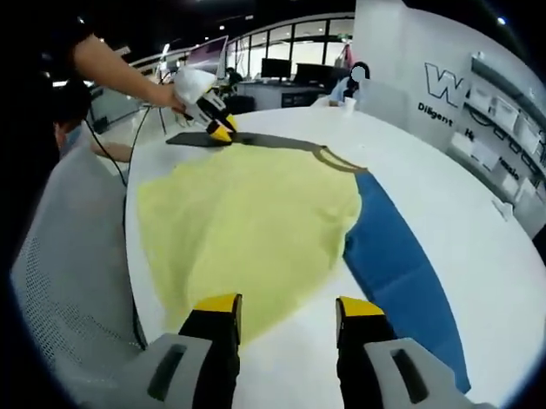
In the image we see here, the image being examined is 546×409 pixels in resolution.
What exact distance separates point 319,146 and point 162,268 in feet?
1.365

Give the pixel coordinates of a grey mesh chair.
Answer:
(66, 283)

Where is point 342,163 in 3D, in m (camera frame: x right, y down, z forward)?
(0.148, -0.089, 0.370)

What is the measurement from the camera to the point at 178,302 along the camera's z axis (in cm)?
15.1

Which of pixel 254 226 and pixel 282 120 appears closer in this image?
pixel 254 226

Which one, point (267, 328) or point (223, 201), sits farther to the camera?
point (223, 201)

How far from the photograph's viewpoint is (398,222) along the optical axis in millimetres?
242

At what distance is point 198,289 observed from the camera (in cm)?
16.4

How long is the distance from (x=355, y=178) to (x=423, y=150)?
0.556 m

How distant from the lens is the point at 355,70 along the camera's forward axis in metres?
1.507

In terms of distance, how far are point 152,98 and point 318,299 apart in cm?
45.8

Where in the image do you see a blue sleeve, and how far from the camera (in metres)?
(396, 273), 0.178 metres

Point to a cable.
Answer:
(140,126)

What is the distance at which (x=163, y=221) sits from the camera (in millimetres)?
237

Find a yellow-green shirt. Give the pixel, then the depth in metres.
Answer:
(240, 221), 0.240 metres

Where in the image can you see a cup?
(349, 105)

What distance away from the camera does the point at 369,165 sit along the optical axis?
0.383 metres

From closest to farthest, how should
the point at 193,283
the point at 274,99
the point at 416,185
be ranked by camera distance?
the point at 193,283 < the point at 416,185 < the point at 274,99

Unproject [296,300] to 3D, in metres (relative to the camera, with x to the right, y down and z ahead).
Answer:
(0.023, 0.094, 0.163)

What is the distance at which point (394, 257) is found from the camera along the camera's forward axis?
196mm

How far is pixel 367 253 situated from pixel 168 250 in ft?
0.826

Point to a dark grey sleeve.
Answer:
(275, 141)

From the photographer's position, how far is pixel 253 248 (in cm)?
20.9
